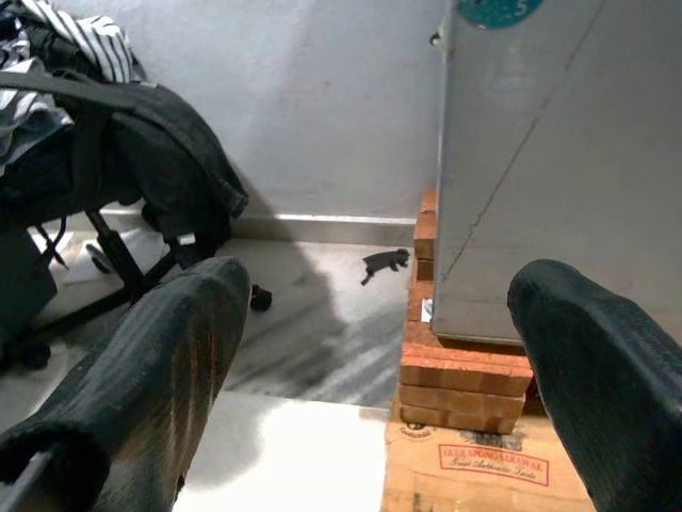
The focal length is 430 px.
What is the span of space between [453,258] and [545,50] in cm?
26.5

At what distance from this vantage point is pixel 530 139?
44.0 cm

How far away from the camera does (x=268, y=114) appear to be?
0.999m

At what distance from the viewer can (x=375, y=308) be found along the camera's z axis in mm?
1011

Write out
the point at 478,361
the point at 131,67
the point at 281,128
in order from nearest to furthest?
the point at 478,361, the point at 131,67, the point at 281,128

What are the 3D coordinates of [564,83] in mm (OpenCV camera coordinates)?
(206, -153, 398)

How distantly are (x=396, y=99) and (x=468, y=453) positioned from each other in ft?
2.297

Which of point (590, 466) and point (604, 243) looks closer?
point (590, 466)

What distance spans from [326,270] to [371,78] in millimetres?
477

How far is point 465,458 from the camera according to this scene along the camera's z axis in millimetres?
743

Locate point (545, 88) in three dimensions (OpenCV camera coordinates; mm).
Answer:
(191, -152, 404)

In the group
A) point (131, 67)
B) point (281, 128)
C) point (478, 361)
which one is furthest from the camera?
point (281, 128)

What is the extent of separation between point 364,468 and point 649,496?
776 millimetres

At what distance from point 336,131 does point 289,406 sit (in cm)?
60.4

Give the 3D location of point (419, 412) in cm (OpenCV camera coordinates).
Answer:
(13.9, 28.8, 76.6)

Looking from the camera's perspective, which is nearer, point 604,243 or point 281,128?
point 604,243

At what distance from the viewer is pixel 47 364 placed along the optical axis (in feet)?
3.188

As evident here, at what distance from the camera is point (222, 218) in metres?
0.741

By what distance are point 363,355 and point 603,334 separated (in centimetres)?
88.0

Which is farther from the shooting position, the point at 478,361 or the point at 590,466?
the point at 478,361

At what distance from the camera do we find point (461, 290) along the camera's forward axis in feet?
1.983

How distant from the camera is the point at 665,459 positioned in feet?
0.190

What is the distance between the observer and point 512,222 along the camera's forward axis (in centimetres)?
51.0
